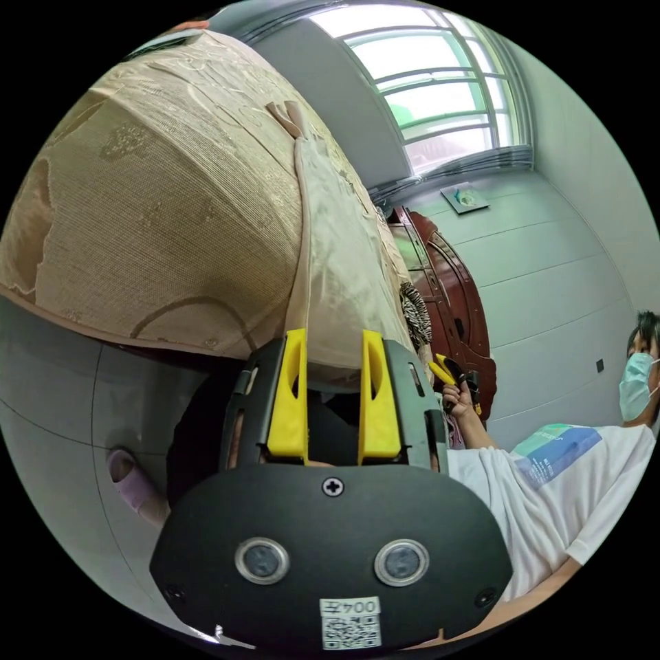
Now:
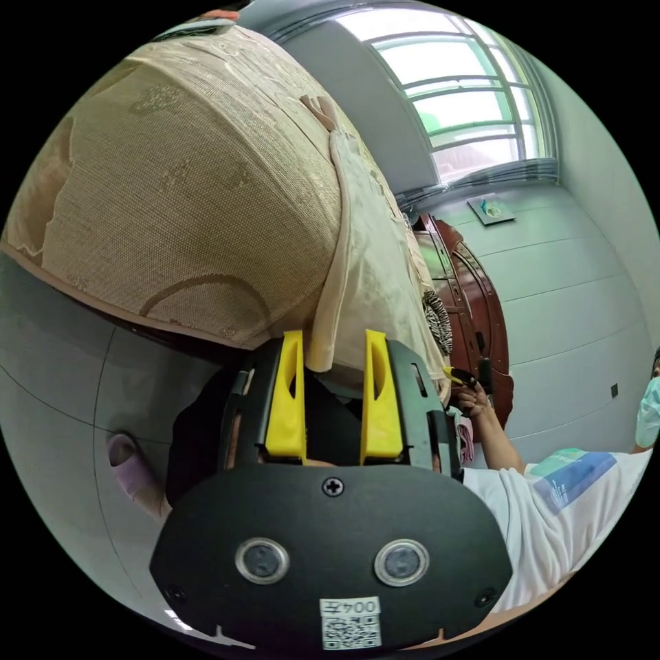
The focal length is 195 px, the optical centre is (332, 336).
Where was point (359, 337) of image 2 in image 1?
[328, 337]
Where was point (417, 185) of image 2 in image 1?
[390, 178]
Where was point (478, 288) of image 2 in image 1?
[455, 276]
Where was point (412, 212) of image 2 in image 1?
[386, 206]
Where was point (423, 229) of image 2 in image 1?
[397, 221]
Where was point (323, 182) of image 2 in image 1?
[284, 200]
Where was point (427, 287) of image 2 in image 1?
[403, 278]
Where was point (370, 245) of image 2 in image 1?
[334, 251]
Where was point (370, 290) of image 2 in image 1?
[335, 294]
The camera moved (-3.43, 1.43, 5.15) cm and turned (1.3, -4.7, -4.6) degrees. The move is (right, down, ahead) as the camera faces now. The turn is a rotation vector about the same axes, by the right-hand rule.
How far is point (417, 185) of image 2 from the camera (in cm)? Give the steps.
In image 1: (390, 178)
Lens distortion: too large to triangulate
Depth by eye ≈ 362.9 cm
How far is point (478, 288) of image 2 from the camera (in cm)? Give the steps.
In image 1: (455, 276)
Lens distortion: too large to triangulate
Depth by eye ≈ 272.2 cm
